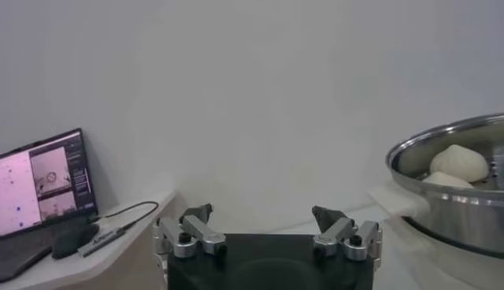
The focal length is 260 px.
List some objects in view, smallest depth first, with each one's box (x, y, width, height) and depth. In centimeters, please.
- metal steamer pot: [387, 114, 117, 144], 26.6 cm
- white steamed bun: [423, 172, 50, 16], 35.5 cm
- white steamed bun: [430, 145, 59, 37], 41.6 cm
- black computer mouse: [52, 224, 47, 35], 50.1 cm
- laptop: [0, 128, 98, 154], 74.1 cm

